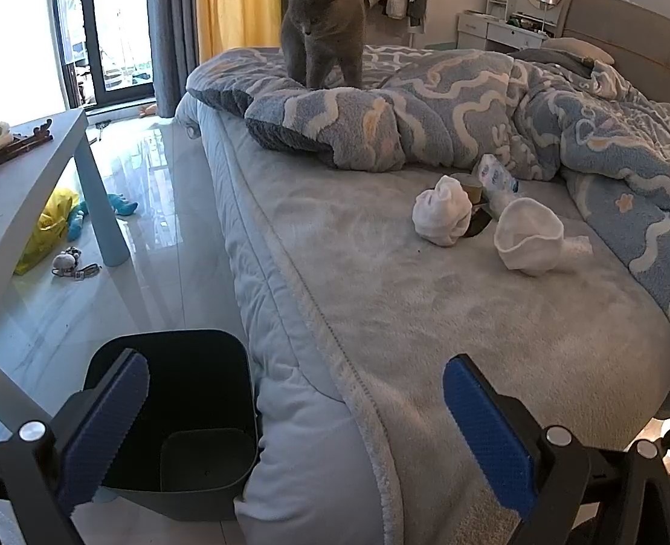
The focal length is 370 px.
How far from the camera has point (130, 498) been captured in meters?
0.322

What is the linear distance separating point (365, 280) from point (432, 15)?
2.544 metres

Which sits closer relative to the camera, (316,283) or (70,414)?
(70,414)

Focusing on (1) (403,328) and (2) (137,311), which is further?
(2) (137,311)

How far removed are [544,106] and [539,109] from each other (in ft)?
0.049

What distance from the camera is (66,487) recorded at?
5.4 cm

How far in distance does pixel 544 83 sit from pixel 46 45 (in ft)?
7.661

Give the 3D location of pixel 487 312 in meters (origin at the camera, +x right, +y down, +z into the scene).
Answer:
(0.131, 0.035, 0.297)

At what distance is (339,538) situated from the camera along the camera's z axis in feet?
0.765

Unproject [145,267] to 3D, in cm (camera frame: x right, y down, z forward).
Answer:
(-52.5, -1.0, 93.8)

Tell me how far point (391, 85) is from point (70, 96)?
2227 mm

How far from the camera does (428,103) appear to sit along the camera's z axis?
491mm

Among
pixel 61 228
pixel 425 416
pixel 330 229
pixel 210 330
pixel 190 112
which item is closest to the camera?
pixel 425 416

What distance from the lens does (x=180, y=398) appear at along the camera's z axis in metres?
0.551

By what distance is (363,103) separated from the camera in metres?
0.437

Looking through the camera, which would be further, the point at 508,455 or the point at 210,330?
the point at 210,330

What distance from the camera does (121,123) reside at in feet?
5.851

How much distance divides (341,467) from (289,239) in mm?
230

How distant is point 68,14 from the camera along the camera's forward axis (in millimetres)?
1367

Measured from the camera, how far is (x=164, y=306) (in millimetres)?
845

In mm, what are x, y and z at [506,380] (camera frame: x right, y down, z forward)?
(131, 81, 251)

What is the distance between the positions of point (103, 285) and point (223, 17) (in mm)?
1501

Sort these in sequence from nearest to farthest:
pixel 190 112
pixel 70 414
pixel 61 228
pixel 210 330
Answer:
1. pixel 70 414
2. pixel 210 330
3. pixel 61 228
4. pixel 190 112
